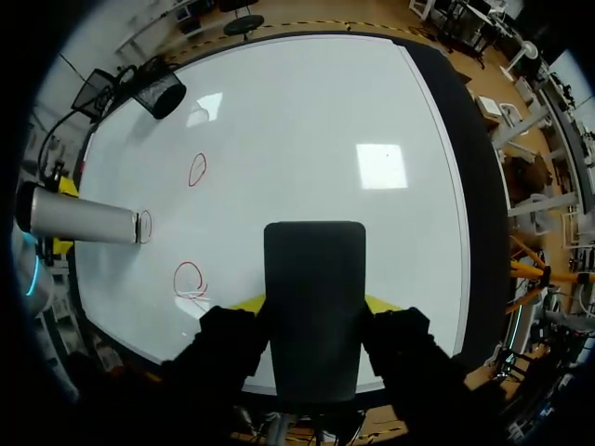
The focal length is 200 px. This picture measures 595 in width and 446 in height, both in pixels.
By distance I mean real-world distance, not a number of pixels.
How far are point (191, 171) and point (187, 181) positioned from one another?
15mm

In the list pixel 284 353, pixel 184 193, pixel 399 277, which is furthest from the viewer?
pixel 184 193

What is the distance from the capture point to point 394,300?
195 millimetres

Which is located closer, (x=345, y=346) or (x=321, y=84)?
(x=345, y=346)

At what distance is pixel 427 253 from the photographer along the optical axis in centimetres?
19.9

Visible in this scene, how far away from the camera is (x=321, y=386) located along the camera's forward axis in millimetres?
87

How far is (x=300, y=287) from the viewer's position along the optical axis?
9.5 centimetres

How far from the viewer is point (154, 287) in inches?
8.14

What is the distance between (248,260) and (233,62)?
13.46 inches

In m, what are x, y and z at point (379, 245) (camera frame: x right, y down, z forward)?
(0.074, 0.024, 0.202)

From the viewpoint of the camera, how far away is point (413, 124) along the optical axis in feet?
0.71

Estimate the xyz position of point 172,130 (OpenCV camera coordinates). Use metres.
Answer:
(-0.226, -0.151, 0.233)

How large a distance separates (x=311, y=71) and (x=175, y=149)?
9.39 inches

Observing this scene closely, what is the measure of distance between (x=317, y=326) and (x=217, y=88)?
0.35m

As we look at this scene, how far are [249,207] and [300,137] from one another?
0.335 feet

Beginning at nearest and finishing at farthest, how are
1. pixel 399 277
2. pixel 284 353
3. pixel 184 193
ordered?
pixel 284 353 → pixel 399 277 → pixel 184 193

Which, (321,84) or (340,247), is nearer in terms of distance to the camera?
(340,247)

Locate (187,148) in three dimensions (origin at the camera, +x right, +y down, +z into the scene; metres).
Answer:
(-0.179, -0.108, 0.226)

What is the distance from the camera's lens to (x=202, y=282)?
20.6 cm

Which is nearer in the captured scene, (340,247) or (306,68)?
(340,247)

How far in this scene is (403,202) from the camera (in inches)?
8.11

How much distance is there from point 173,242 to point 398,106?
1.179ft

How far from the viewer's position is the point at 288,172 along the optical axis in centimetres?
21.5
